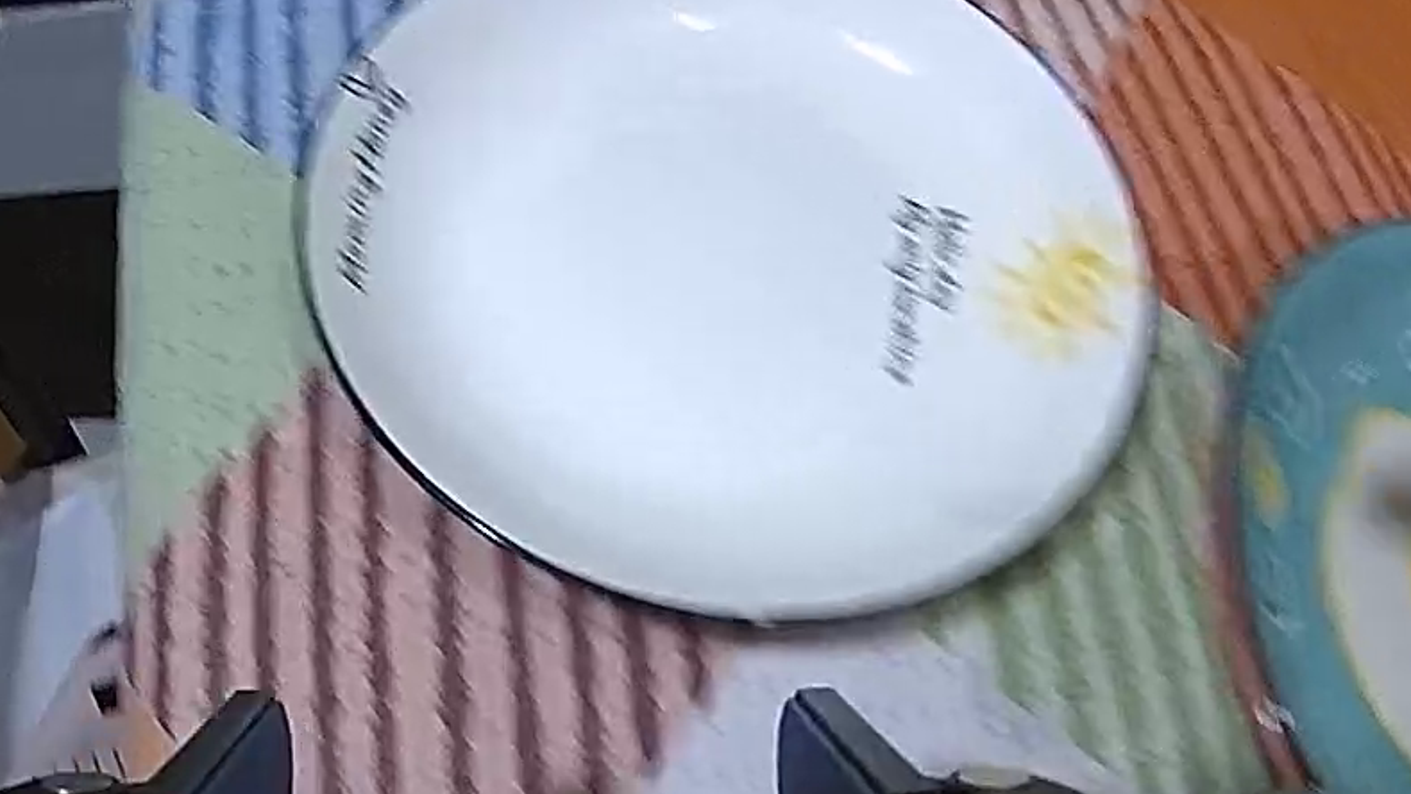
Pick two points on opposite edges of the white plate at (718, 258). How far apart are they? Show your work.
Real size: about 19.9 cm
Edge pixels: (315, 134), (1136, 397)
Size in the image = sqrt((1136 - 315)^2 + (397 - 134)^2) = 862 px
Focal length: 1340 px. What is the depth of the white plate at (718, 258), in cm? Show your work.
Distance = focal length * real size / size in the image = 1340 * 19.9 / 862 = 30.9 cm
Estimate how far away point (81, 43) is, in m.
1.372
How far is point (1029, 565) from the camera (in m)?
0.292
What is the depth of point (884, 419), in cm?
30.1
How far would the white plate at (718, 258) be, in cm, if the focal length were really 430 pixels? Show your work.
Distance = focal length * real size / size in the image = 430 * 19.9 / 862 = 9.9 cm
